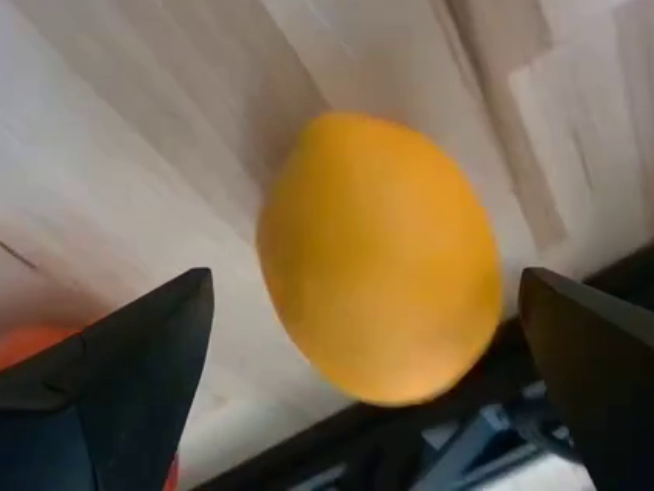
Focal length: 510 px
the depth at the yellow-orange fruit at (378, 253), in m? It's 0.102 m away.
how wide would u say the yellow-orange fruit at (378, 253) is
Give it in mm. I'd say 53 mm.
